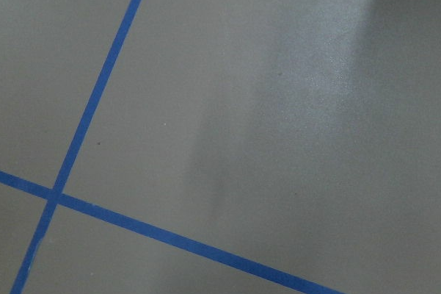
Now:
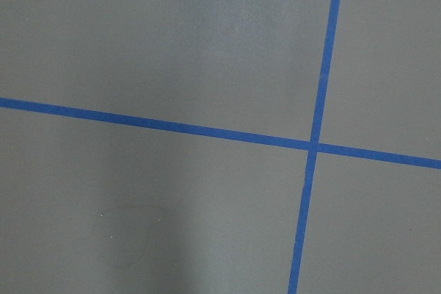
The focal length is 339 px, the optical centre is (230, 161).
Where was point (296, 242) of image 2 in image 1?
out of view
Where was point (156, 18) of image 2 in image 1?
[321, 144]
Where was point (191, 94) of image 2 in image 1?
[354, 250]
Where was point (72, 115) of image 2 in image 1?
[192, 250]
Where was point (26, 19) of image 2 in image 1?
[163, 123]
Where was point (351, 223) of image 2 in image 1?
out of view
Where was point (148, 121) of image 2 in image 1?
[289, 277]
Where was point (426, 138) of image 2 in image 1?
out of view
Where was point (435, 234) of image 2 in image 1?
out of view
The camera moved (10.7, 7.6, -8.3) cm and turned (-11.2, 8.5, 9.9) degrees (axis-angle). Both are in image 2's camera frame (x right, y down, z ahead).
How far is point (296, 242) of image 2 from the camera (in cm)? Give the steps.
Same point in image 1: out of view, so can't triangulate
Depth by eye: about 38.6 cm
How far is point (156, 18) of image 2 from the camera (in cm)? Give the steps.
Same point in image 1: (321, 144)
Lens distortion: small
Without the rotation = (321, 144) rotated by (11.2, -8.5, -9.9) degrees = (261, 66)
Disparity in x = 261 - 156 = 105 px
Pixels from centre = 261 - 230 = 31 px
Depth = (focal length * move right - pixels from centre * move ahead) / disparity = (339 * 10.7 - 31 * (-8.3)) / 105 = (3627.3 - (-257.3)) / 105 = 3884.6 / 105 = 37.0 cm
